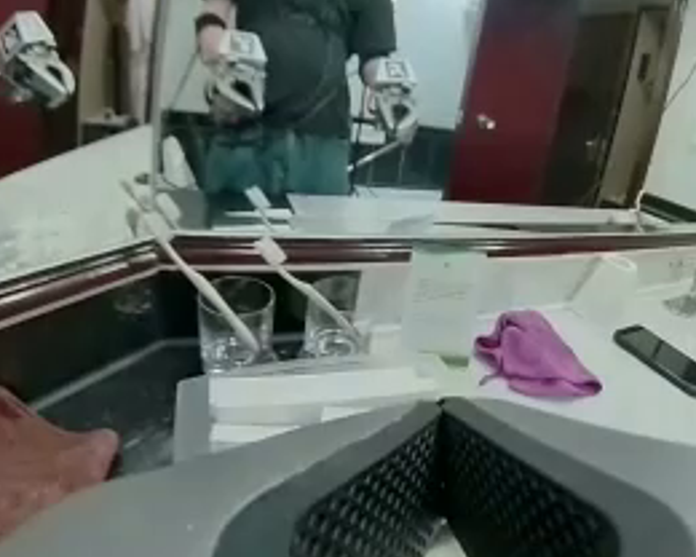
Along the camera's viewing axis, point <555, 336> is 519 millimetres out.
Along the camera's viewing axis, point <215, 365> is 427 millimetres out.
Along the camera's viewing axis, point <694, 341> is 562 millimetres out.
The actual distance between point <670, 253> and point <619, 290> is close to 270 millimetres.
